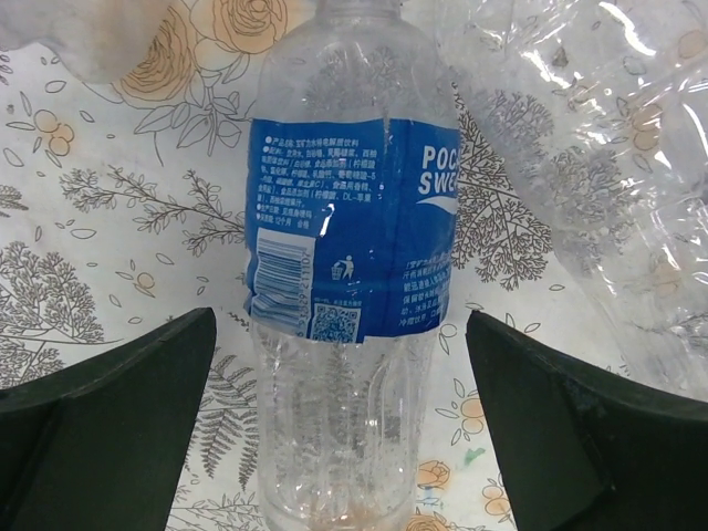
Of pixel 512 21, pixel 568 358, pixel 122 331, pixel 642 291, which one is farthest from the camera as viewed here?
pixel 122 331

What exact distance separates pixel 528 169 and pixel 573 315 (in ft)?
0.21

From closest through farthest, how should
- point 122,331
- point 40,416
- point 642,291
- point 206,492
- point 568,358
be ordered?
point 40,416 < point 568,358 < point 642,291 < point 122,331 < point 206,492

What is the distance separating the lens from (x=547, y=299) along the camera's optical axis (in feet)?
0.57

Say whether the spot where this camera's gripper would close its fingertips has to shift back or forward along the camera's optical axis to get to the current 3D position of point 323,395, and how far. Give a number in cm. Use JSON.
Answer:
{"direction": "forward", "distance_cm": 5.0}

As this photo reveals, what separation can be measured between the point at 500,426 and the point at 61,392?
105 mm

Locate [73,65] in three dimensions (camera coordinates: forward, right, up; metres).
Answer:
(0.136, -0.086, 0.065)

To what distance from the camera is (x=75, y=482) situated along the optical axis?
0.07m

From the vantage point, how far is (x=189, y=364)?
0.13m

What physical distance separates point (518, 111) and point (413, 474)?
0.17 meters

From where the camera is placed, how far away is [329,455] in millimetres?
211

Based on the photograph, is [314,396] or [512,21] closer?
[512,21]

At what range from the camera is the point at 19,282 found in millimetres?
194

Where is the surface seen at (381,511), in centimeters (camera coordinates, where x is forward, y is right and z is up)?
(22.1, 1.8, -12.4)

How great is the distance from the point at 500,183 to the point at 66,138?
168 mm

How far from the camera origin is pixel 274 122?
0.404 feet

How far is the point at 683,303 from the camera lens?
0.17 m

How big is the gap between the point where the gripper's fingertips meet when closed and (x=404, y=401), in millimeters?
69

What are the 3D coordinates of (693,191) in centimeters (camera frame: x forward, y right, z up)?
(15.5, 12.6, 2.8)

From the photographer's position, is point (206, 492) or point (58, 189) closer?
point (58, 189)

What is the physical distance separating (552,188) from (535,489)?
4.18 inches

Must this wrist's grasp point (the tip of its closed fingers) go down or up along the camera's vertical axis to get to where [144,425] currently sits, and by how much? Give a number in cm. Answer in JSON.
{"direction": "down", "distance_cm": 1.8}

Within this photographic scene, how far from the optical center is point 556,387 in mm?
86

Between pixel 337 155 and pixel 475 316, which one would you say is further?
pixel 475 316

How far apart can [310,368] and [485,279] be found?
85 millimetres

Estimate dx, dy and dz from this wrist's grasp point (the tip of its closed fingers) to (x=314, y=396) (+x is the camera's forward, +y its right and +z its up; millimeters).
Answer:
(50, -13, -40)

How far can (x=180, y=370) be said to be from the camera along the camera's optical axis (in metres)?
0.12
